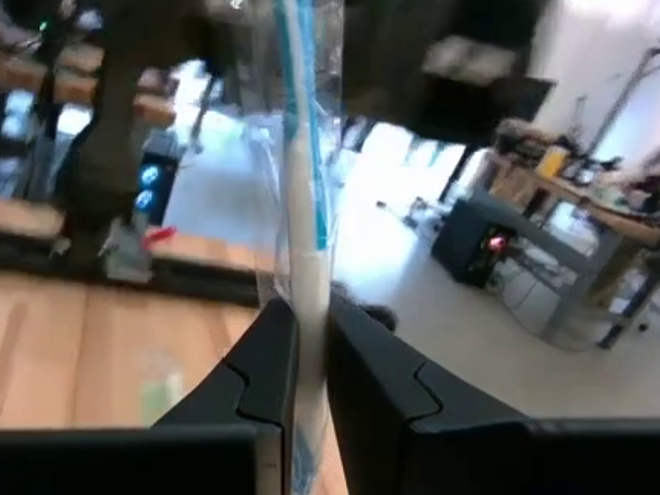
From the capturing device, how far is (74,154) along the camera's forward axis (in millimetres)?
486

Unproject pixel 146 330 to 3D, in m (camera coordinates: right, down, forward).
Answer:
(-0.200, 0.090, 0.524)

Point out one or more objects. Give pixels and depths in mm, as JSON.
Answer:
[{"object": "wrapped toothbrush", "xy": [300, 150], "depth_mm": 111}]

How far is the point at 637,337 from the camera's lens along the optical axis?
369.2cm

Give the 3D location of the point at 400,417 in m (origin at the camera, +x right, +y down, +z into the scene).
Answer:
(0.009, 0.021, 0.064)

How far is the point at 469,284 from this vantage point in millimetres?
3379

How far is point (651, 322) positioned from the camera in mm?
4037

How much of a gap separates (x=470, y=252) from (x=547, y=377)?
35.73 inches

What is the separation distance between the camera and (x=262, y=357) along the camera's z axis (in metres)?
0.076

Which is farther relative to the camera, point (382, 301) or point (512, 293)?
point (512, 293)

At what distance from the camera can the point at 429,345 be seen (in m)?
2.466

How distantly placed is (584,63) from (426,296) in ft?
10.823

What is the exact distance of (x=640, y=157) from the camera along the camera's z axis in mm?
3461

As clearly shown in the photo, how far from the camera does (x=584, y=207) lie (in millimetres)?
3006

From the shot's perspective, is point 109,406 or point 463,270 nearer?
point 109,406

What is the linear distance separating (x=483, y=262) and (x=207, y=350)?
3010 mm

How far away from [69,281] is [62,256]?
30 mm

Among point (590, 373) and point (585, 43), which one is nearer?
point (590, 373)
